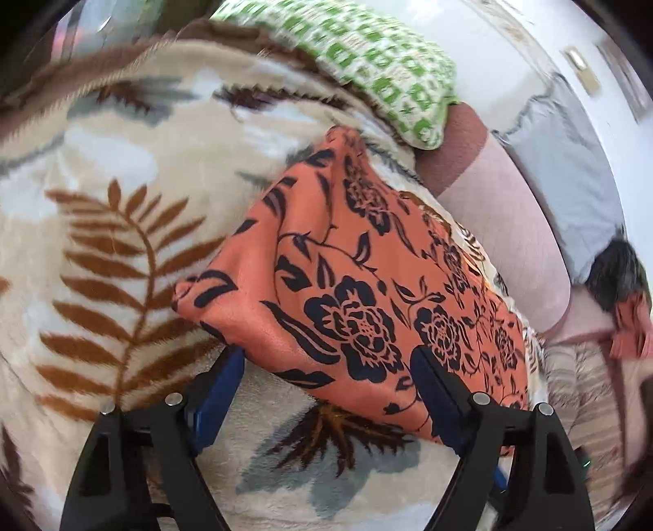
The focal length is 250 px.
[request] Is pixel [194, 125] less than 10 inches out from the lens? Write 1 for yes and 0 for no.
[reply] 1
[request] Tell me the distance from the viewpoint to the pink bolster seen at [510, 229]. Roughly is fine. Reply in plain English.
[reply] Close to 18 inches.
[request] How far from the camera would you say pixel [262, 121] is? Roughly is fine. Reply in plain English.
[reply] It's 9 inches away.
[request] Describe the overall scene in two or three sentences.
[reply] A shiny orange cushion with a dark floral pattern lies on a cream blanket decorated with brown and grey-blue leaves. Several other pillows, including green-and-white, pink and grey ones, are arranged along the top and right side. Two black gripper fingers with blue inner pads reach in from the bottom.
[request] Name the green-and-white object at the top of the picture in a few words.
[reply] A patterned pillow
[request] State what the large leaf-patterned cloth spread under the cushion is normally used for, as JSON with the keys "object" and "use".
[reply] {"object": "blanket", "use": "covering a bed or keeping someone warm"}
